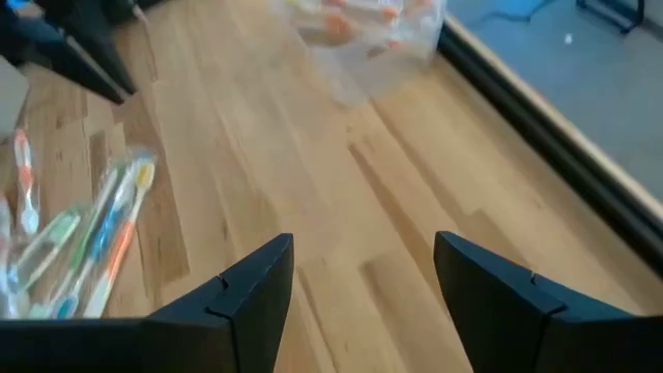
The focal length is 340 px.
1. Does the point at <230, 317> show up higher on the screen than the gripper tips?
No.
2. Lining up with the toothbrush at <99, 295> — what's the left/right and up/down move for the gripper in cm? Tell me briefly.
About 22.4 cm left and 14.0 cm down.
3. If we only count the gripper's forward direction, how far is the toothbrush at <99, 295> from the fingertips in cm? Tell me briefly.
The toothbrush at <99, 295>: 14.7 cm.
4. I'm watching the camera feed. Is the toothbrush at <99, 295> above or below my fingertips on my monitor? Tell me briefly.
The toothbrush at <99, 295> appears below the fingertips in the photo.
